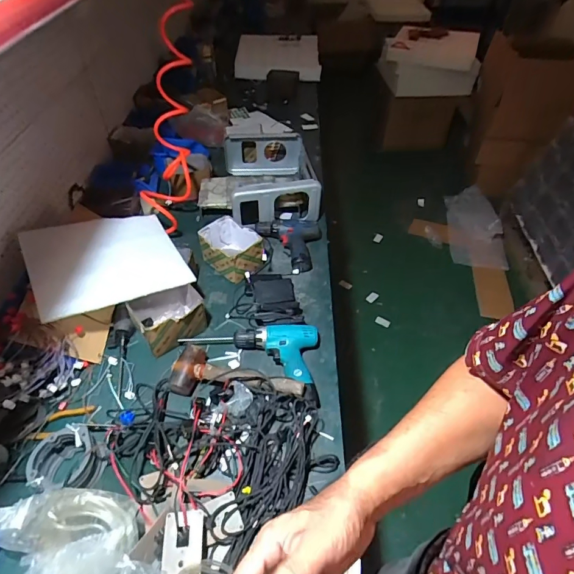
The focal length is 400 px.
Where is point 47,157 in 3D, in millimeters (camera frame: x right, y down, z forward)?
(-645, -349, 1068)

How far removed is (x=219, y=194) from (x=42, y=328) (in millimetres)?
610

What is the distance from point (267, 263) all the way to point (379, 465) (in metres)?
0.775

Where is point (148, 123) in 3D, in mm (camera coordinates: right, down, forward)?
(-476, -564, 1367)

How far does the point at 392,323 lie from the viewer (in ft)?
6.207

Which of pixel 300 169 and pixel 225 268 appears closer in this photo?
pixel 225 268

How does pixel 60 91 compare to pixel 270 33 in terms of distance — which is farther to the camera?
pixel 270 33

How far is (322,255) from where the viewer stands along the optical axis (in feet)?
3.708

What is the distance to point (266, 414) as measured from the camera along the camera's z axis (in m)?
0.754

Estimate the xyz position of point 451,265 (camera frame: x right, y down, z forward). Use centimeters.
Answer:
(92.3, -11.8, 222.1)

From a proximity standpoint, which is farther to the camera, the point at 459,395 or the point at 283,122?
the point at 283,122

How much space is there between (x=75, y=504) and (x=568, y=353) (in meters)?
0.668

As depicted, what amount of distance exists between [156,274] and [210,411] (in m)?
0.333

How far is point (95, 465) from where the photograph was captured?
2.246ft

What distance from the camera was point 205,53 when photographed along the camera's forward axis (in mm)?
1535

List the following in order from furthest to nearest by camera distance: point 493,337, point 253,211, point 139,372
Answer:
point 253,211 > point 139,372 > point 493,337

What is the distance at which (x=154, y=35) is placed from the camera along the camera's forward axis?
126.1 centimetres

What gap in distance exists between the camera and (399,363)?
1.757 meters

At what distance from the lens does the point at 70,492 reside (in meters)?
0.610

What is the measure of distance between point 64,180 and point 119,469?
0.843 metres

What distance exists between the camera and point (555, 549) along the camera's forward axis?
21.9 centimetres

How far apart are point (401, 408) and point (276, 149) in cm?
113.7

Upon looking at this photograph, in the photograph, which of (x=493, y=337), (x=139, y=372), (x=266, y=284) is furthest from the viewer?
(x=266, y=284)
